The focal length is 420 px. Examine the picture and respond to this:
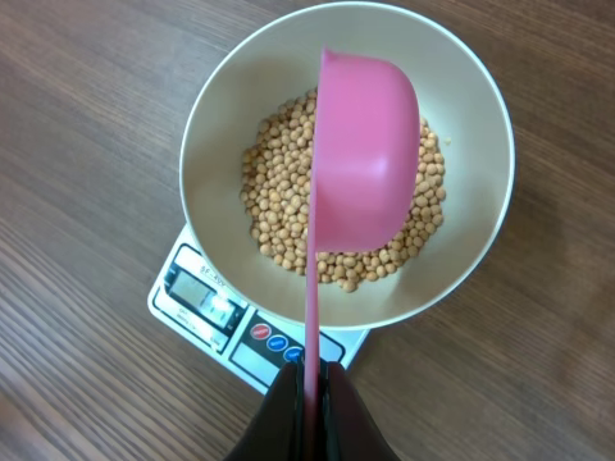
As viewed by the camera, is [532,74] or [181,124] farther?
[181,124]

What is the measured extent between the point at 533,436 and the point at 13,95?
0.502m

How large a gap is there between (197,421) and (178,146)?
0.706 ft

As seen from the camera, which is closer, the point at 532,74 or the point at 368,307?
the point at 368,307

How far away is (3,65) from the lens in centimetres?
38.6

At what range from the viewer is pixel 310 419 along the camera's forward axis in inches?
2.97

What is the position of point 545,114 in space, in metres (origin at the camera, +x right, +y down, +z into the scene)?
(0.166, -0.081, 0.286)

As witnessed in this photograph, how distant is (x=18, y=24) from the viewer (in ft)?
1.272

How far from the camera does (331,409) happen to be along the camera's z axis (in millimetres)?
70

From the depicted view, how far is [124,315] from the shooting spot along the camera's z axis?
1.093 feet

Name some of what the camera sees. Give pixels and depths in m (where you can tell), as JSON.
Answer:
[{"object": "beans", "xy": [273, 192], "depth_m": 0.258}, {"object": "scoop", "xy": [364, 153]}]

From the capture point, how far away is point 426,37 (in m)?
0.210

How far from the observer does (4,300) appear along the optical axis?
35.8 cm

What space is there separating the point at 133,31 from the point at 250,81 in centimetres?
18.8

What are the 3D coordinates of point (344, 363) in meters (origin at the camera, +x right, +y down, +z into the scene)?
(0.024, 0.088, 0.274)

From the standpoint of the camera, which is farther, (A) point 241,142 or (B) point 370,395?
(B) point 370,395

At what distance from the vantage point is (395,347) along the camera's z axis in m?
0.289

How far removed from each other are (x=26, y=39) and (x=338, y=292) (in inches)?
14.83
